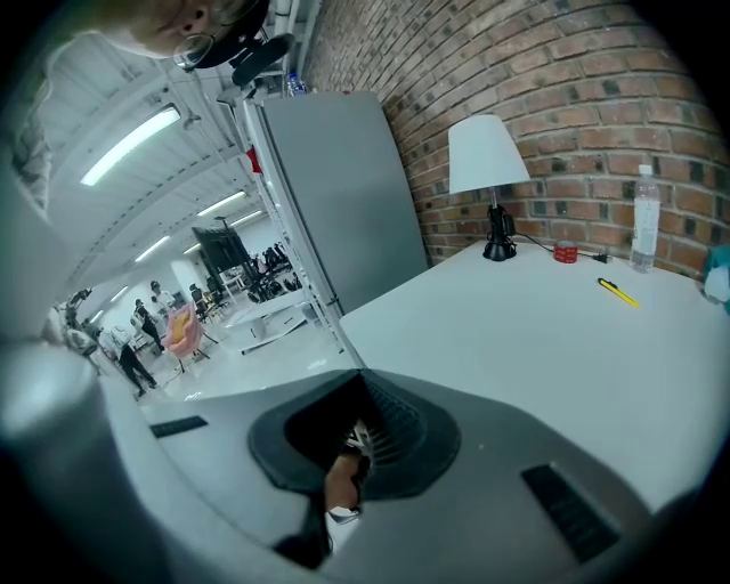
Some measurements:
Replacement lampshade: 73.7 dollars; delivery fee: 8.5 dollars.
Depth of the white lamp seen at [489, 170] from the viewer? I need it in m. Format: JSON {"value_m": 0.28}
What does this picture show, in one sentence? It is a wide-angle view from a gripper-mounted camera of a white table with a few items on it beside a brick wall, with a busy open room in the background.
Farther one, the spot at [241, 321] or the spot at [292, 310]? Format: JSON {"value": "spot at [292, 310]"}
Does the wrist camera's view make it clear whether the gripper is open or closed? No, it isn't clear.
Out of the spot at [488, 305] and the spot at [248, 220], which one is the farther away? Format: JSON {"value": "spot at [248, 220]"}
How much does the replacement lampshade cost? The replacement lampshade costs 73.7 dollars.
How far off is the spot at [282, 323] from whoever took this picture? I need it in m. Format: JSON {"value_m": 2.10}
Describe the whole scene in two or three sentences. A white table stands against a brick wall, holding a lamp with a black base, a roll of red tape, a yellow utility knife and a clear bottle. A tall grey cabinet-like object stands beyond the table. To the left is a bright, open room with people, chairs and long ceiling lights.
